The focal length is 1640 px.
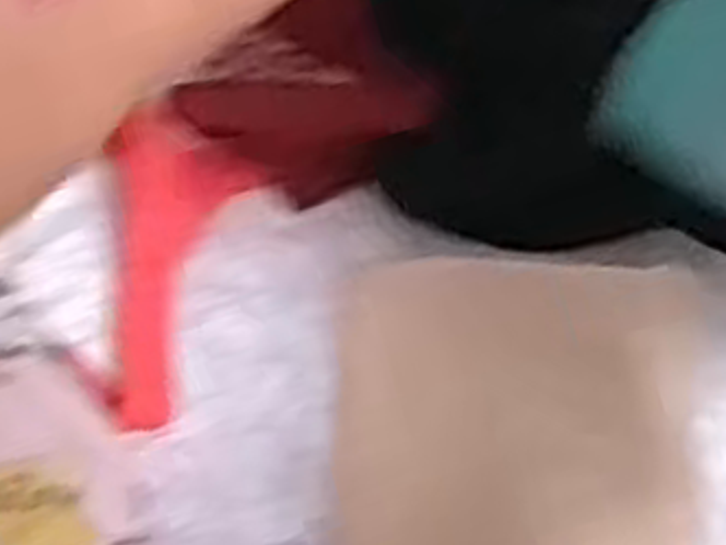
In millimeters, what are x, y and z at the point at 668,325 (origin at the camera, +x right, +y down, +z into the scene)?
(132, 23, 707)

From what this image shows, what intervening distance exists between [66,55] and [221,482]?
1.745 feet

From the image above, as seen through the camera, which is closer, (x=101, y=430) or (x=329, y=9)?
(x=101, y=430)

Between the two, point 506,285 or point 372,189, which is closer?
point 506,285

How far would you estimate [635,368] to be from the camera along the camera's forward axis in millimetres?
707

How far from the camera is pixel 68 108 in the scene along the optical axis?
0.224 meters

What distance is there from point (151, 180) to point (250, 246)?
2.22 inches

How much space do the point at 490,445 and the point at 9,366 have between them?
0.212 metres

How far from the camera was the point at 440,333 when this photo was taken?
0.710 metres

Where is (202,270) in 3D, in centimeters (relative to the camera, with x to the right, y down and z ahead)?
(-7.7, -0.1, 77.9)

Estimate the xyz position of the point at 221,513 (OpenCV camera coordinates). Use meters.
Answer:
(-0.063, 0.108, 0.736)

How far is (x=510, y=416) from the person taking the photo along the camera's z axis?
70.6 centimetres

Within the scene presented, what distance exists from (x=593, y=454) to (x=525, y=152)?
163 millimetres

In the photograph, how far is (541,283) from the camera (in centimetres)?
70.4

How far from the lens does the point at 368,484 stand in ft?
2.373

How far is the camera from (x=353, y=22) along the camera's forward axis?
0.799 metres

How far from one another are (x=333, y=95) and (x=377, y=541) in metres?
0.221

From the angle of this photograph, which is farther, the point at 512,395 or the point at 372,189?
the point at 372,189

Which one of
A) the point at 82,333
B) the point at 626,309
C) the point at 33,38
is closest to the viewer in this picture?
the point at 33,38

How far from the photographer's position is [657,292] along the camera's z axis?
2.313 ft

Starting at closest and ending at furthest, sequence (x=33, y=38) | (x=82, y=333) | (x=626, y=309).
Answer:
(x=33, y=38) → (x=626, y=309) → (x=82, y=333)

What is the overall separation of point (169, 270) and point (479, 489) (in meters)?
0.185

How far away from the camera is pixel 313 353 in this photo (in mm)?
784
